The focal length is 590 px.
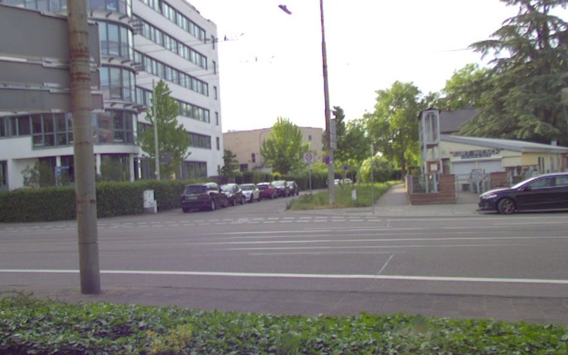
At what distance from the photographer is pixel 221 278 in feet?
35.5

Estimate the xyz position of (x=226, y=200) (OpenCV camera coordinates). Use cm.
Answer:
(-370, 144, 3675)

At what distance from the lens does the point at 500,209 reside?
2454cm

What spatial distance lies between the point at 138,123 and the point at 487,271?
43.0m

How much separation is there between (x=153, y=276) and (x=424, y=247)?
626cm

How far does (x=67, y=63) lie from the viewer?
9080 millimetres

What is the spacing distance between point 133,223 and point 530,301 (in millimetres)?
23468

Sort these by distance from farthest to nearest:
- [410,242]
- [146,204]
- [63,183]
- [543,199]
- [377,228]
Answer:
1. [63,183]
2. [146,204]
3. [543,199]
4. [377,228]
5. [410,242]

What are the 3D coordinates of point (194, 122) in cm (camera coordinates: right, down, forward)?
(-1003, -597, 6471)

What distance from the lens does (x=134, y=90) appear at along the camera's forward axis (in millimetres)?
43900

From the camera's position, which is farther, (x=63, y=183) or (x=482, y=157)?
(x=482, y=157)

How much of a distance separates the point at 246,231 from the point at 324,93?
1251cm

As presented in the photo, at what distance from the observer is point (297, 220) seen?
25349 millimetres

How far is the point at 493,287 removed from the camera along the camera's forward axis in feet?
30.7

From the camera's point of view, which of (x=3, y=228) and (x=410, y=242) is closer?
(x=410, y=242)

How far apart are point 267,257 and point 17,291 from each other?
5455 mm

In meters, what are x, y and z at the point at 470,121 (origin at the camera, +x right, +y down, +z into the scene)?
(23.66, -7.00, 79.86)

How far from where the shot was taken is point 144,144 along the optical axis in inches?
1597

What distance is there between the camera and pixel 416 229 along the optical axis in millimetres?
18675

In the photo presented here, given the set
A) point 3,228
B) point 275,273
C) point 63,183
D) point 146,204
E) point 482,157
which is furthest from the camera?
point 482,157

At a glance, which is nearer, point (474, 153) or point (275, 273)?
point (275, 273)

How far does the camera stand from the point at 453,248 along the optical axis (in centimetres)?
1358

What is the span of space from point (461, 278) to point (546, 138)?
69788 millimetres
